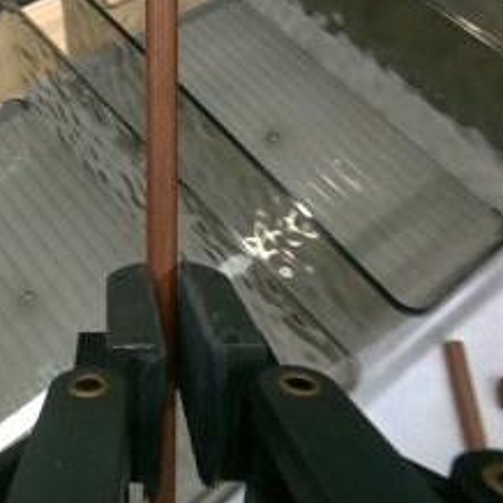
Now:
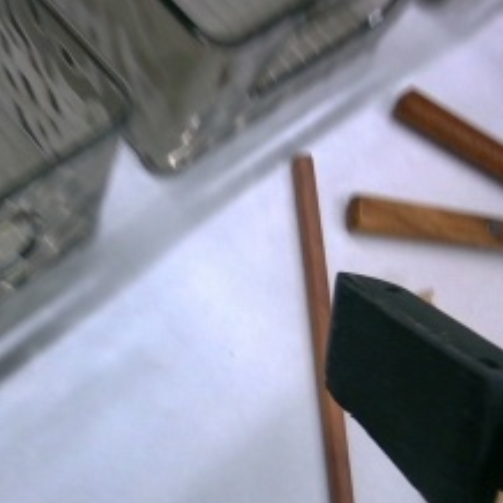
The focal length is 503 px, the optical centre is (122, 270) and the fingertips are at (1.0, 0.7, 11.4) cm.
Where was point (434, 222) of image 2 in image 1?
out of view
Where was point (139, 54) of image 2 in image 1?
[332, 293]
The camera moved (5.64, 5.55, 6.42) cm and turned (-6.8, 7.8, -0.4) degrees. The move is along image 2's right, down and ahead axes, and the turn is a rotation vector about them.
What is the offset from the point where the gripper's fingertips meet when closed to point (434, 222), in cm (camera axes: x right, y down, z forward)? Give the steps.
Same point in image 1: out of view, so can't triangulate
Depth ≈ 20.9 cm
Right of the camera = (x - centre x) × depth / focal length = (434 - 122) × 20.9 / 503 = 13.0 cm
Down from the camera = (y - centre y) × depth / focal length = (222 - 270) × 20.9 / 503 = -2.0 cm
Offset = (right, down, depth) - fingertips = (13.0, -2.0, 20.9) - (1.0, 0.7, 11.4) = (12.0, -2.7, 9.5) cm
Would closing now pinch that exact spot? no
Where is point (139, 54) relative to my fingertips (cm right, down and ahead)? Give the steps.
Same point in image 1: (332, 293)
Lens distortion: small
Corrected for the turn = (332, 293) rotated by (6.8, -7.8, 0.4) degrees = (256, 235)
Parallax in y = 235 - 54 = 181 px
Pixels from centre = 235 - 270 = -35 px
Depth = (focal length × move down - pixels from centre × move ahead) / parallax = (503 × 5.55 - (-35) × 6.42) / 181 = (2791.65 - (-224.7)) / 181 = 3016.35 / 181 = 16.7 cm
Right of the camera = (x - centre x) × depth / focal length = (139 - 122) × 16.7 / 503 = 0.6 cm
Down from the camera = (y - centre y) × depth / focal length = (54 - 270) × 16.7 / 503 = -7.2 cm
Offset = (right, down, depth) - fingertips = (0.6, -7.2, 16.7) - (1.0, 0.7, 11.4) = (-0.4, -7.9, 5.3) cm
Would closing now pinch that exact spot? no
